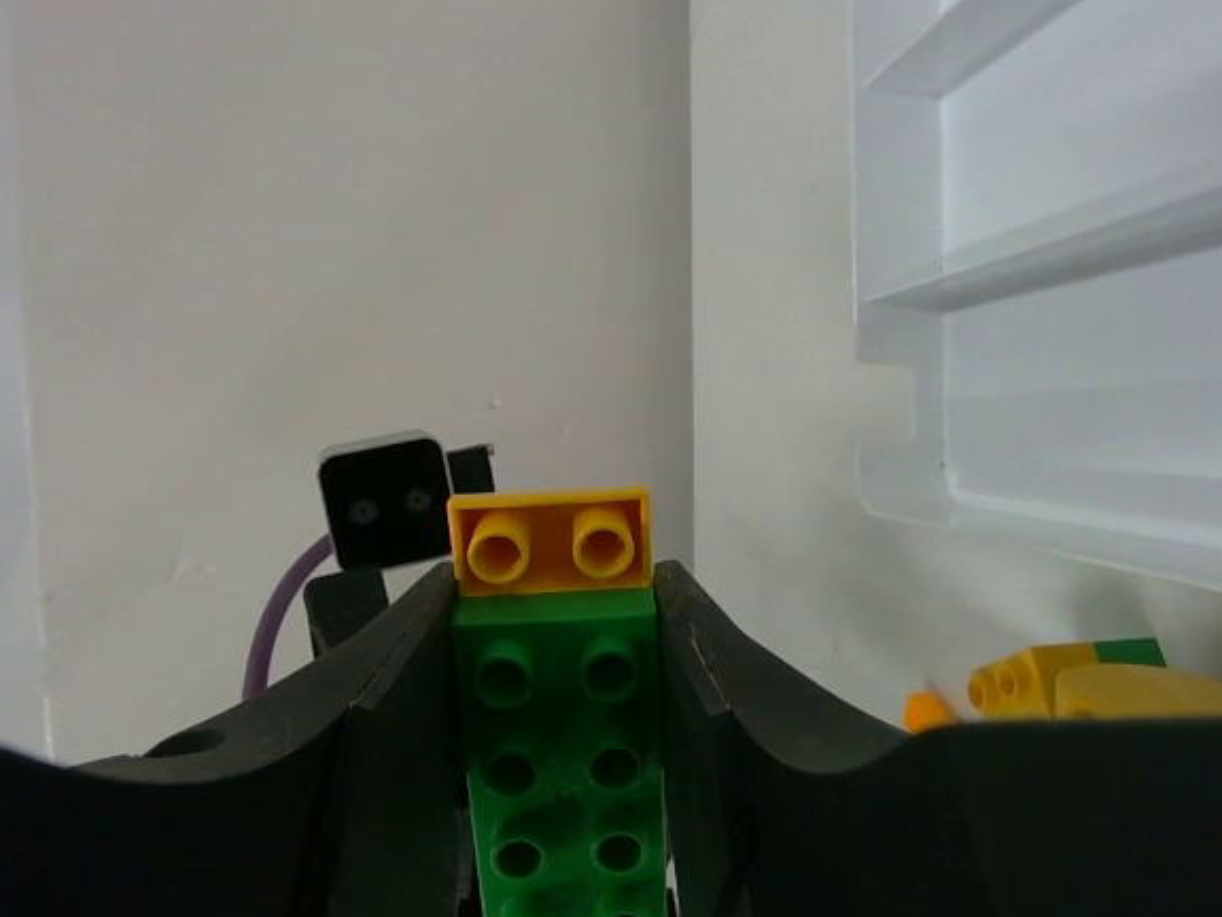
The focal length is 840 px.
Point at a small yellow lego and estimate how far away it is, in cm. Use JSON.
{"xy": [520, 544], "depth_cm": 12.5}
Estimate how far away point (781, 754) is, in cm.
6.4
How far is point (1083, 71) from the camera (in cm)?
23.9
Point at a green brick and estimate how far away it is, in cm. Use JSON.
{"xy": [559, 684], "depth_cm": 12.2}
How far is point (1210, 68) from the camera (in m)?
0.20
